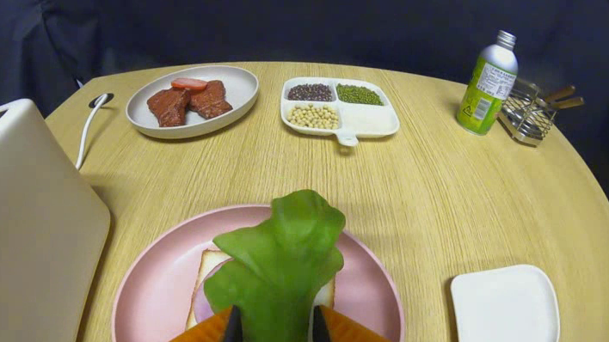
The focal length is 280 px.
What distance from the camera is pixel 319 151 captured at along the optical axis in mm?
335

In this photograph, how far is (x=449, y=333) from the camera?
17.4 centimetres

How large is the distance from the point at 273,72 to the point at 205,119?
0.212 m

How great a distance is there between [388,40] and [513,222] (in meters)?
0.508

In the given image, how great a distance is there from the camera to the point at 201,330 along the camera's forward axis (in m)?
0.104

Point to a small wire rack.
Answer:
(532, 112)

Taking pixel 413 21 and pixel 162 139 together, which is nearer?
pixel 162 139

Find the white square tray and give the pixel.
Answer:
(507, 323)

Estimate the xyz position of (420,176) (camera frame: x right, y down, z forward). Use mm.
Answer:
(137, 5, 314)

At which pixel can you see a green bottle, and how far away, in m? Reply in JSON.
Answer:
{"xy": [489, 85], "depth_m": 0.332}

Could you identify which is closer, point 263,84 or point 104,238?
point 104,238

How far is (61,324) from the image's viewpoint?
116 mm

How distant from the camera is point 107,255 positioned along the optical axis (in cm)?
20.6

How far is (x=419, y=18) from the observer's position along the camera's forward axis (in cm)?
51.0

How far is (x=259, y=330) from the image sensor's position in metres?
0.123

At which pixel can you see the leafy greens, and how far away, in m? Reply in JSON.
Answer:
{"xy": [279, 263], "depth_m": 0.153}

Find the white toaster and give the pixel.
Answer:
(8,271)

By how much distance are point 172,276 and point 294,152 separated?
0.207 meters

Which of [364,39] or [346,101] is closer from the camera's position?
[346,101]

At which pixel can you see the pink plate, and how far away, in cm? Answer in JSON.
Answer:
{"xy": [153, 290], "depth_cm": 17.2}

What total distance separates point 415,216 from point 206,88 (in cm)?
36.2

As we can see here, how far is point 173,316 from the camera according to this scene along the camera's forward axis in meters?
0.162

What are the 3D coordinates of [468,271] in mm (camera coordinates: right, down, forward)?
(160, 103, 221)
